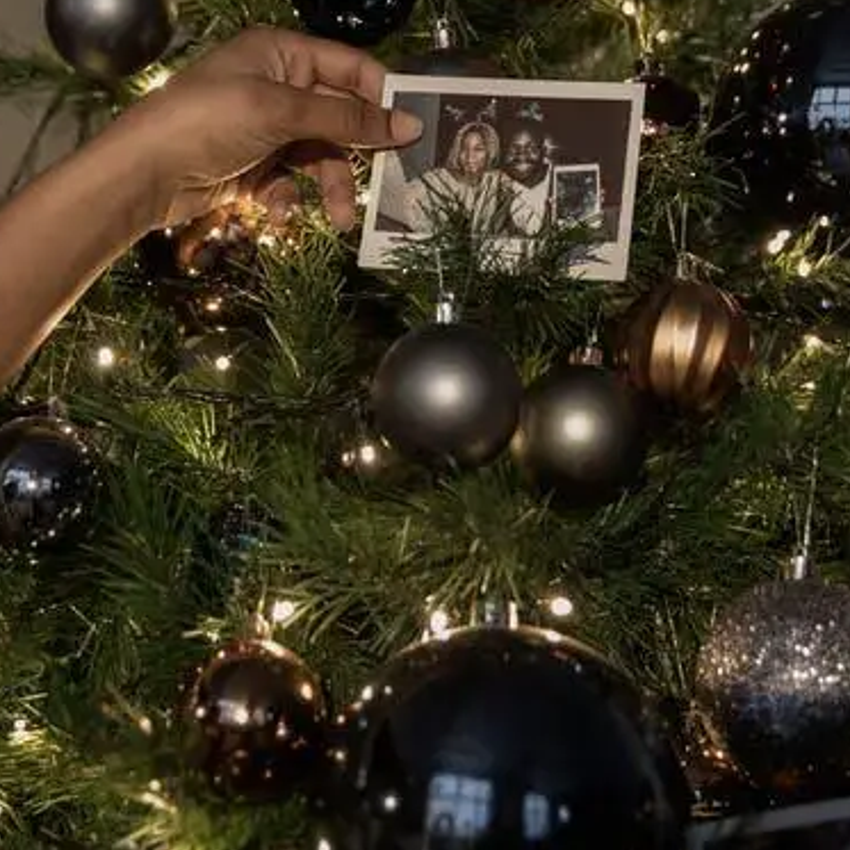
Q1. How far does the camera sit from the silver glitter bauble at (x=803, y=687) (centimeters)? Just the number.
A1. 88.6

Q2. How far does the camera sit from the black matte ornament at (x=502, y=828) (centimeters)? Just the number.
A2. 77.9

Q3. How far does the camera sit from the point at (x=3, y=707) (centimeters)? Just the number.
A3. 99.8

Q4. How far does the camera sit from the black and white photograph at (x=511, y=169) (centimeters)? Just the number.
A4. 101.4

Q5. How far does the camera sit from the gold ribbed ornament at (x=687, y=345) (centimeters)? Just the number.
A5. 94.5

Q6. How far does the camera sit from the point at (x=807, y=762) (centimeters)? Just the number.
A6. 89.2

